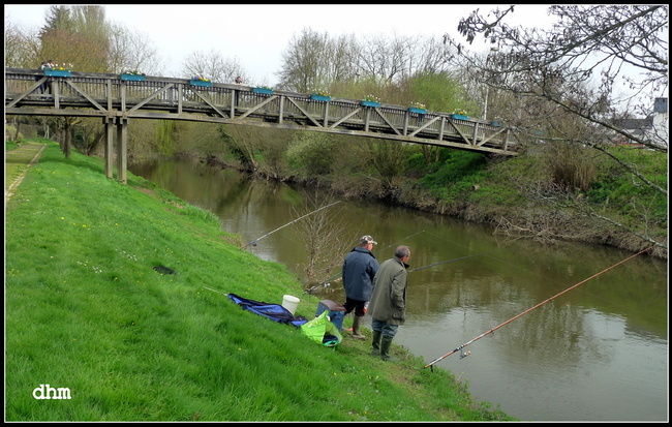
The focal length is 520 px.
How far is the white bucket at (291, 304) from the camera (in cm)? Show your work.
Edge pixels: (298, 297), (291, 314)
True size ≈ 27.7 cm
Apparent size = √((298 − 291)² + (314 − 297)²) = 18 px
Distance from the camera = focal length × true size ÷ apparent size = 520 × 27.7 ÷ 18 = 800.2 cm
